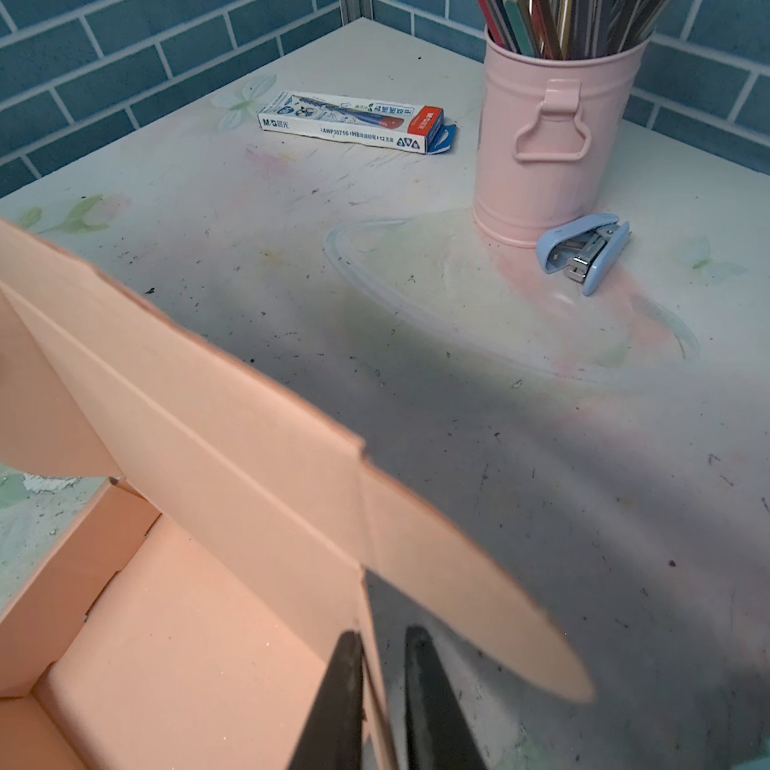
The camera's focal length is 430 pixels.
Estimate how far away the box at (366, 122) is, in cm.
44.8
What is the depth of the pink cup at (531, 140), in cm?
27.2
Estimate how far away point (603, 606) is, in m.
0.208
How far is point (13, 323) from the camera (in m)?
0.141
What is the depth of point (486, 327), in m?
0.299
